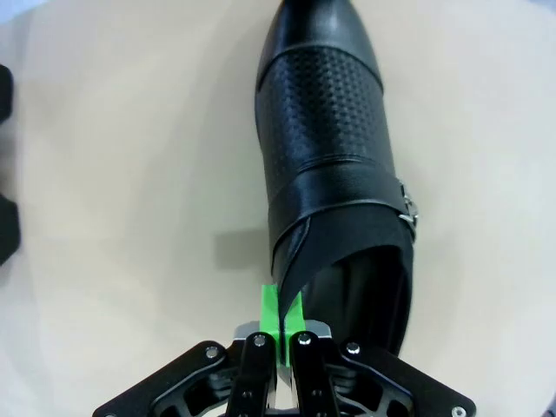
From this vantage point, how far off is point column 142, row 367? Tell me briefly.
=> About 25.0cm from the camera.
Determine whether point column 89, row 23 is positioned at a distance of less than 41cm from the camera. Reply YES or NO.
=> YES
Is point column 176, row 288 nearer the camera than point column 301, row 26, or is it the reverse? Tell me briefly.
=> Point column 301, row 26 is in front.
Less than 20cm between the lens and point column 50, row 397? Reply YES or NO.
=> NO
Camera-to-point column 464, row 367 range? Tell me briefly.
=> Its depth is about 26.6cm.
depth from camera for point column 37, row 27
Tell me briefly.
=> Maybe 18.4cm.
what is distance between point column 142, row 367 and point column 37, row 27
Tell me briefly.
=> I'd say 32.9cm.
